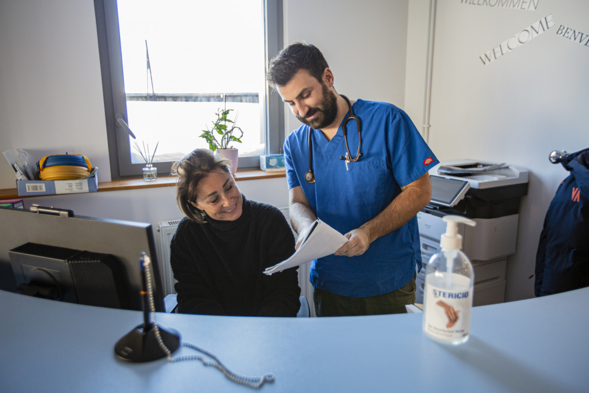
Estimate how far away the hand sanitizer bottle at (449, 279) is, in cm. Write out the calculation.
Endpoints: (457, 215), (444, 343)
Physical span ~ 24.7 cm
Apparent span = sqrt((457 - 444)**2 + (343 - 215)**2) = 129 px
Focal length ~ 370 px
Distance from the camera = focal length * physical span / apparent span = 370 * 24.7 / 129 = 70.8 cm
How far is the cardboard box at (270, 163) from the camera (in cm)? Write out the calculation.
Endpoints: (259, 162), (284, 162)
Physical span ~ 17.8 cm
Apparent span = 284 - 259 = 25 px
Distance from the camera = focal length * physical span / apparent span = 370 * 17.8 / 25 = 263.4 cm
